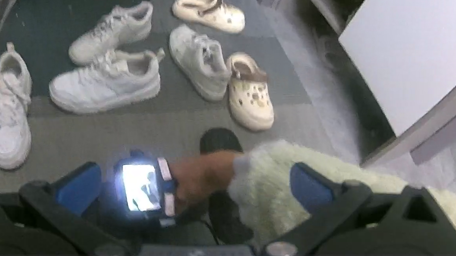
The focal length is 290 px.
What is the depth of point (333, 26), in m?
0.941
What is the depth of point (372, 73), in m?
0.773
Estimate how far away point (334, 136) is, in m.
0.870
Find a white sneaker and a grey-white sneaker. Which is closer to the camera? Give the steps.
White sneaker: at (11, 81), depth ~ 55.2 cm
Grey-white sneaker: at (197, 55), depth ~ 77.3 cm
Depths: 55.2 < 77.3
Closer: white sneaker
